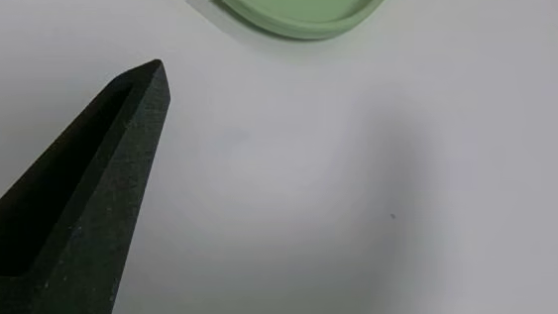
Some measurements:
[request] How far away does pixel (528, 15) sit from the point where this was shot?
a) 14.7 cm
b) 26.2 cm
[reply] b)
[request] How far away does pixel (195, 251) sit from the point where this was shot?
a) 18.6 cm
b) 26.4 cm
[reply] a)
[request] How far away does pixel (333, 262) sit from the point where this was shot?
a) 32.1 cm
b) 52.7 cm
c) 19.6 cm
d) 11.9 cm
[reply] c)
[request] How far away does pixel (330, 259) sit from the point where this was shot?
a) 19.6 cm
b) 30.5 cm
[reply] a)
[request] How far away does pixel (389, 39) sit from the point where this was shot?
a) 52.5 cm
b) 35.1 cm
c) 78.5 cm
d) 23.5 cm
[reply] d)
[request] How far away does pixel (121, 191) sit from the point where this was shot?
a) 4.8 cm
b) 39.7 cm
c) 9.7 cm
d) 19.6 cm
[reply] c)
